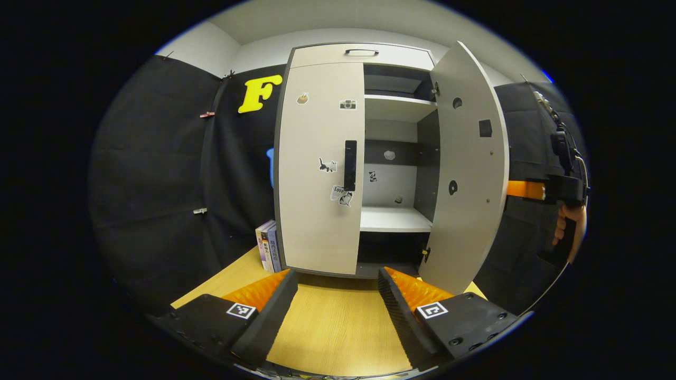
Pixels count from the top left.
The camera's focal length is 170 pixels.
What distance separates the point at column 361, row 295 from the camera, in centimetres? The camera is 54.1 cm from the point at column 361, row 295.
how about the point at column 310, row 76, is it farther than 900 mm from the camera Nope
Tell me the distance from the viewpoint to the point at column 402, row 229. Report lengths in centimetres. That's 49.1 cm.
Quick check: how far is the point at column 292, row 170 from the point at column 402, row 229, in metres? Just about 0.394 m.
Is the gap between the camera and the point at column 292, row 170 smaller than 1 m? Yep
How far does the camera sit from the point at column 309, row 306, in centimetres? 47.0 cm, roughly.
